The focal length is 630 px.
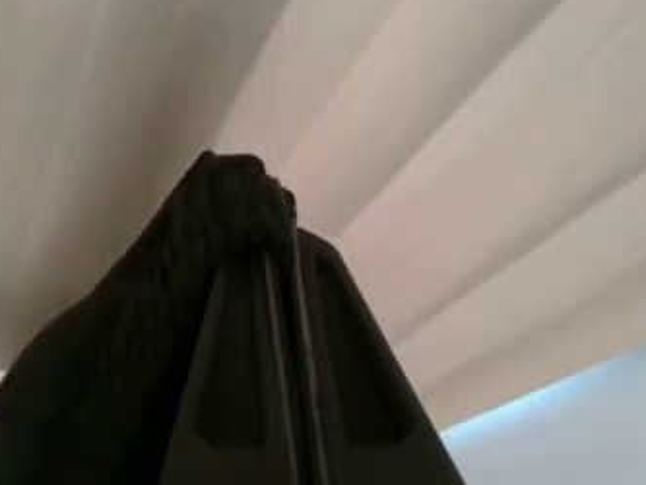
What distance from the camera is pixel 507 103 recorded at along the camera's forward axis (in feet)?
2.04

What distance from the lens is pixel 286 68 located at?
0.60 meters

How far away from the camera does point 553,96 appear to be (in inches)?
24.21

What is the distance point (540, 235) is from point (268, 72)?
1.211 ft

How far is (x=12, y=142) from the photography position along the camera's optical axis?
0.73 m

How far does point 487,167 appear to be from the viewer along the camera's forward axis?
2.268ft

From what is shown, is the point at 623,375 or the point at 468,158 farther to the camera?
the point at 623,375

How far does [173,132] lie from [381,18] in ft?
0.86

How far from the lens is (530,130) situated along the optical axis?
2.123ft

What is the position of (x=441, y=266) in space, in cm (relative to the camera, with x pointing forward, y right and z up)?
(83.0, 14.6, -3.1)

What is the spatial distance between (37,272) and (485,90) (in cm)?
66.9

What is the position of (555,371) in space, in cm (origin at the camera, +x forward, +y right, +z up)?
(96.9, 33.5, -18.9)

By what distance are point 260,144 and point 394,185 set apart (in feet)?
0.51

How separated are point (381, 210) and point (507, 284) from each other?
206 millimetres

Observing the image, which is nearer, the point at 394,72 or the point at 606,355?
the point at 394,72

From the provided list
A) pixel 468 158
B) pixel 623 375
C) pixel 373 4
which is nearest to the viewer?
pixel 373 4

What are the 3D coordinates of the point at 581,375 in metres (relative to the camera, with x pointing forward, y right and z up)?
(0.956, 0.365, -0.192)

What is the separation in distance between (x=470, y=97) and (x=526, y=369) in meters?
0.52

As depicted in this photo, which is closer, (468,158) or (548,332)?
(468,158)

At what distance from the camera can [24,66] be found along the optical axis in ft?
2.08

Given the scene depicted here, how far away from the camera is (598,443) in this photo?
88.9cm

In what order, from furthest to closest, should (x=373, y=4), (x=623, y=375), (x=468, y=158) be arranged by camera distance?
(x=623, y=375), (x=468, y=158), (x=373, y=4)

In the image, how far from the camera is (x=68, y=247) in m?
0.87
